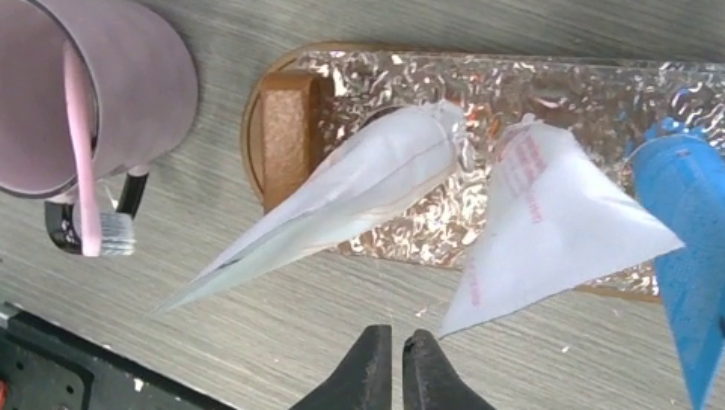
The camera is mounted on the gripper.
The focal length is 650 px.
**Question:** What distance separates the spot at 3,113 from the camera?
**Answer:** 32.6 centimetres

**Question:** does the spot at 275,247 exceed 8 centimetres in distance from the camera
**Answer:** Yes

**Question:** How much is the distance from the spot at 275,247 to the spot at 674,151?
**Answer:** 12.0 centimetres

**Question:** How much greater is the camera distance to the spot at 219,312 than to the spot at 335,160?
**Answer:** 21.7 centimetres

**Question:** How much greater is the camera distance to the spot at 471,339 than to the spot at 581,113?
**Answer:** 13.4 centimetres

